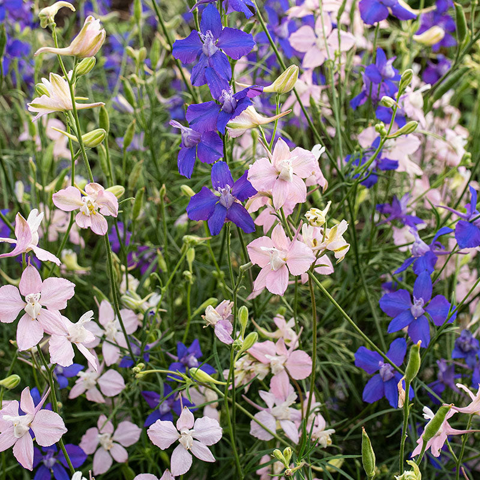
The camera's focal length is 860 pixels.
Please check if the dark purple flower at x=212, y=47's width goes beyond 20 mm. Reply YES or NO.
YES.
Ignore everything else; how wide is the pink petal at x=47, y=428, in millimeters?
Around 16 mm, I'd say.
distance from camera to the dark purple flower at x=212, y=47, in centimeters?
It's 38.0 cm away.
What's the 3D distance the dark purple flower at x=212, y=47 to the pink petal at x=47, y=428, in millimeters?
Roughly 182 mm.
